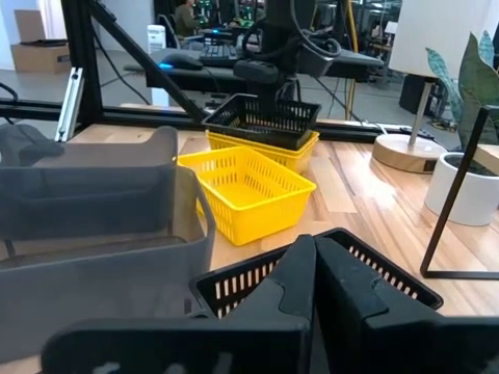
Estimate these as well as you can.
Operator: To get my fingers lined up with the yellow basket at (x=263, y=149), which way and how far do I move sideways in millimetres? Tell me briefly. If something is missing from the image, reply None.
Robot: Approximately 42 millimeters to the left.
